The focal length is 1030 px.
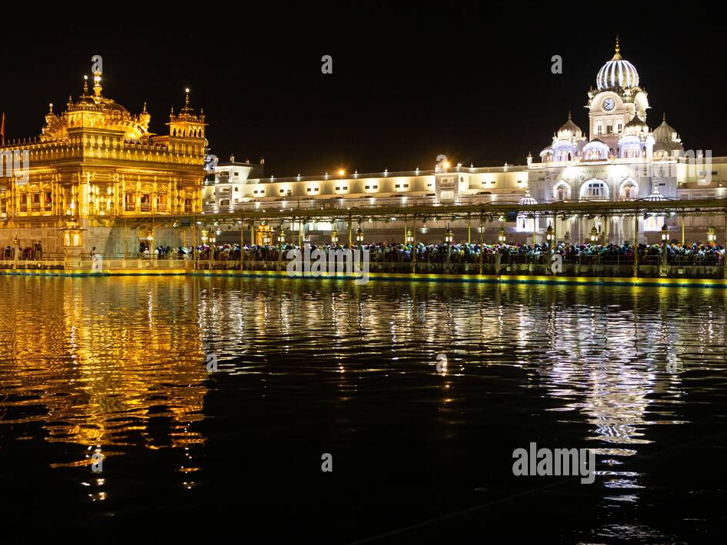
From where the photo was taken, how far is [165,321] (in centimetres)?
2563

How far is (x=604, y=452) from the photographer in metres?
10.5

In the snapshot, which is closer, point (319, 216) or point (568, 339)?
point (568, 339)

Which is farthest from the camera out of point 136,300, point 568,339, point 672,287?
point 672,287

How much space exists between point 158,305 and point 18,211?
4197 centimetres

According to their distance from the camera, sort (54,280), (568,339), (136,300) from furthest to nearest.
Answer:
(54,280), (136,300), (568,339)

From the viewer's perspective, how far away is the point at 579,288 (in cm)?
4286

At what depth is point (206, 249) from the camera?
2711 inches

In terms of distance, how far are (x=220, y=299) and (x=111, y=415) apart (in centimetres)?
2258

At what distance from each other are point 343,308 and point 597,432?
19.2 metres

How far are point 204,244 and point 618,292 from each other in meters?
44.9

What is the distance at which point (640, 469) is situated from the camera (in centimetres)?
983

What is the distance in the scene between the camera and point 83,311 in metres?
29.6

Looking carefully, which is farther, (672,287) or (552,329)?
(672,287)

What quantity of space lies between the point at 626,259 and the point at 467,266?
7731 mm

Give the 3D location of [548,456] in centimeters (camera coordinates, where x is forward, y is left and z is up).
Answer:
(1032, -185, -184)

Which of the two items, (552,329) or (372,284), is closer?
(552,329)

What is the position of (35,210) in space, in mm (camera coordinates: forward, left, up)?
(68603, 22022, 4200)

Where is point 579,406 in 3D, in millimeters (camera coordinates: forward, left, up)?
(13360, -2788, -1727)

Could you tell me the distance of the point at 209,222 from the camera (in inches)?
2554

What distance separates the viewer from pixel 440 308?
3108 centimetres

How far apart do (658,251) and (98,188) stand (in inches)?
1379

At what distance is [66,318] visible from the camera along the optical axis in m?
26.8
